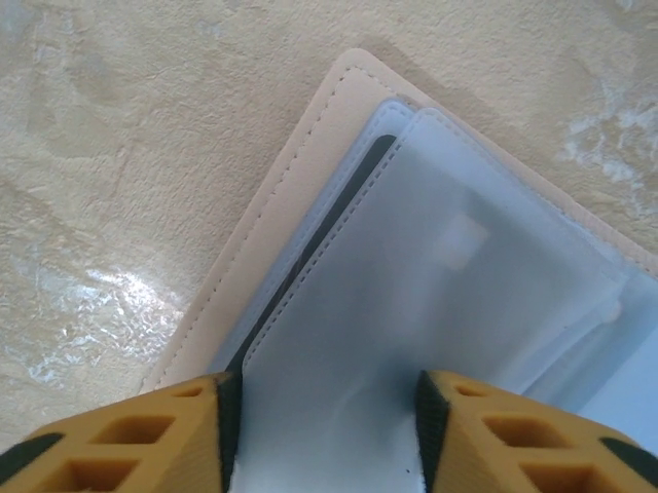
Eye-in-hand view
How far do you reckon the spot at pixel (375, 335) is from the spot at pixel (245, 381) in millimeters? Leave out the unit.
34
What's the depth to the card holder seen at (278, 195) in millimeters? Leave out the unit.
95
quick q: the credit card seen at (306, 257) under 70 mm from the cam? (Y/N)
N.
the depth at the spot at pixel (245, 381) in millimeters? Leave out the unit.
98
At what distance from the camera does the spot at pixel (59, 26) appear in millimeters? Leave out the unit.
90
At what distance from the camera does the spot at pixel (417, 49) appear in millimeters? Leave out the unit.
88
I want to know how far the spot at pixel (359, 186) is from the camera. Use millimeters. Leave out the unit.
90
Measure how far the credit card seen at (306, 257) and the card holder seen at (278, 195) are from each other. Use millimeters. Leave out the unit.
16
